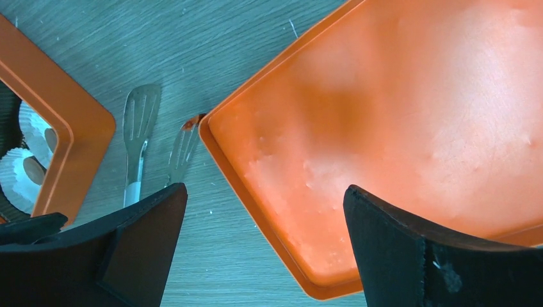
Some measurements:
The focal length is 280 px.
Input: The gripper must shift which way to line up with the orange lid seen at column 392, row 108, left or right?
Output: right
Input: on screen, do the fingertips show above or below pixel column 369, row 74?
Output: Below
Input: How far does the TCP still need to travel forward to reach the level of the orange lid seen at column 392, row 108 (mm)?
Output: 75
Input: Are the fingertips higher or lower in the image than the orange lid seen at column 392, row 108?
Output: Lower
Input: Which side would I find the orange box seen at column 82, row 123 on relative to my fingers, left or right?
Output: left
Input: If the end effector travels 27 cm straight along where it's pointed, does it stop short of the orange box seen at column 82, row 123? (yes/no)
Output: No
